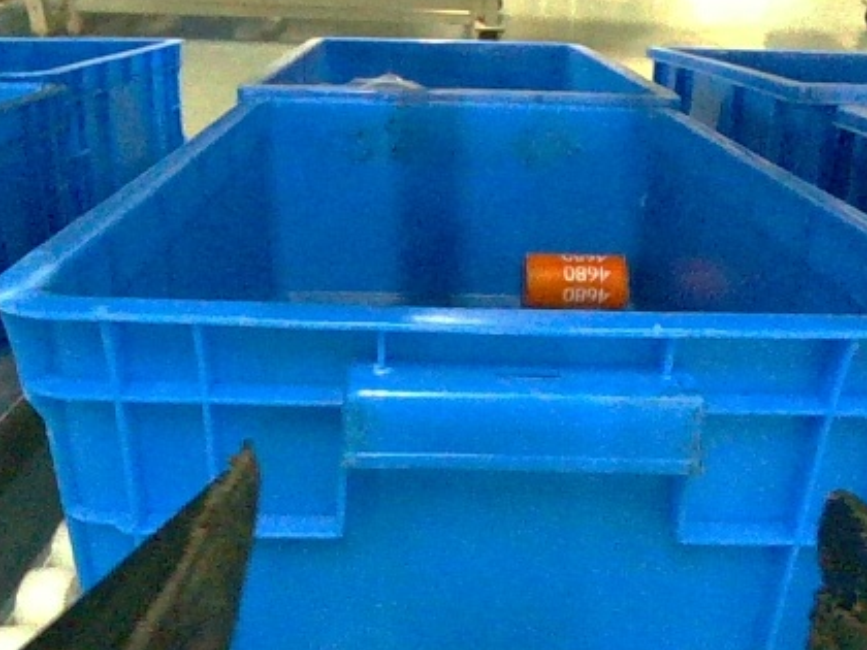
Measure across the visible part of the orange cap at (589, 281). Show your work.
Physical size ~ 7.8 cm
Opposite edges: (525, 281), (628, 281)
Size in pixels = 628 - 525 = 103 px
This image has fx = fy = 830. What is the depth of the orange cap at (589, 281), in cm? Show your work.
Depth = focal length * physical size / size in pixels = 830 * 7.8 / 103 = 62.9 cm
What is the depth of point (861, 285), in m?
0.327
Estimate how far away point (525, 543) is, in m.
0.269
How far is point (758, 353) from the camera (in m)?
0.243
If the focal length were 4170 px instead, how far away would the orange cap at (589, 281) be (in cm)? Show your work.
Depth = focal length * physical size / size in pixels = 4170 * 7.8 / 103 = 315.8 cm
